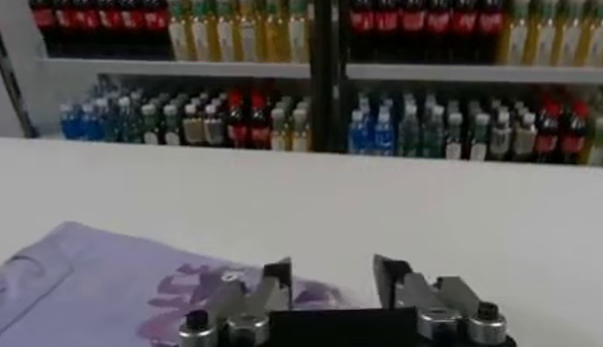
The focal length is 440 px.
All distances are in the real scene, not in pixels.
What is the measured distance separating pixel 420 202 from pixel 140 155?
1.181 feet

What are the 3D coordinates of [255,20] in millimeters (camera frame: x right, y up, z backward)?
(-130, 443, -1320)

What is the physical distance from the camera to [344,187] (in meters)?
0.484

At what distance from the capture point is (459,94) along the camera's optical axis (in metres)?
1.467

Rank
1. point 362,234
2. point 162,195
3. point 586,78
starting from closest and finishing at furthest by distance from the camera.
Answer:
point 362,234 < point 162,195 < point 586,78

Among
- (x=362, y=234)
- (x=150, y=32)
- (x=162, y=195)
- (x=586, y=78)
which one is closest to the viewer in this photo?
(x=362, y=234)

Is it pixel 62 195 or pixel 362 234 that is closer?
pixel 362 234

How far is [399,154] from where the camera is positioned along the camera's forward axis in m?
1.381

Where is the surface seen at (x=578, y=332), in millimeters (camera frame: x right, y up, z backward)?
(196, -113, -284)

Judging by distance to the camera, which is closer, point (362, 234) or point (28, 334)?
point (28, 334)

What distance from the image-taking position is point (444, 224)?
412 millimetres

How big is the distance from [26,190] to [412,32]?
3.476ft

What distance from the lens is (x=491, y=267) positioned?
0.351m

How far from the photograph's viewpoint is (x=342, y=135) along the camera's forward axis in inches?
54.52

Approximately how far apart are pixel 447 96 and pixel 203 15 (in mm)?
813

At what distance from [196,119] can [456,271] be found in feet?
4.037

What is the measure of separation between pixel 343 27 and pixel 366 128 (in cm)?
31.8

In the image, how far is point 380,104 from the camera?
1.460 meters

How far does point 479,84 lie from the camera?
146.6 cm

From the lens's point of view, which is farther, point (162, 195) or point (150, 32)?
point (150, 32)

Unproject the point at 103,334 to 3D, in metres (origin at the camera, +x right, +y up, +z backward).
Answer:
(-0.139, -0.113, -0.313)

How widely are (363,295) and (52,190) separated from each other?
0.374 m

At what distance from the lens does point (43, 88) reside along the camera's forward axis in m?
1.501
